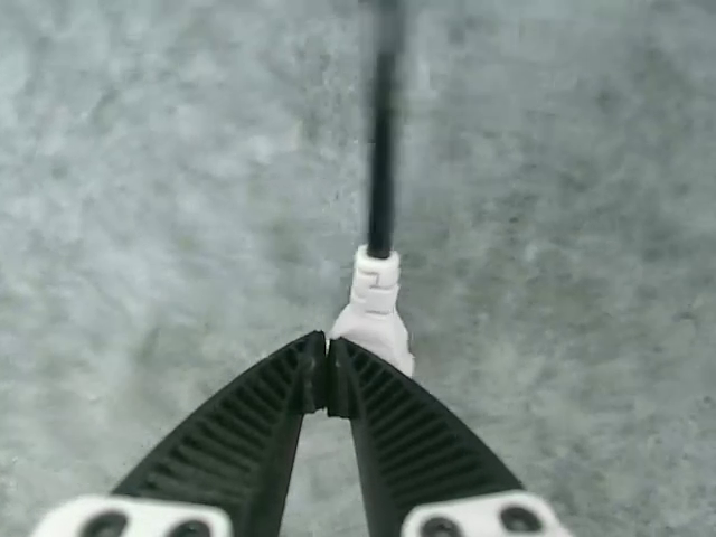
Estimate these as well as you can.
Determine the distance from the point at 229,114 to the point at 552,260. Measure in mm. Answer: 88 mm
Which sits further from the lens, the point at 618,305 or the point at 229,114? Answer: the point at 618,305
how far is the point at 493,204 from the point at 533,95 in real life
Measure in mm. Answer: 26 mm
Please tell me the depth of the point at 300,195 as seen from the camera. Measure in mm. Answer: 123 mm
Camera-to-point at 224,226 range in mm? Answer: 124 mm
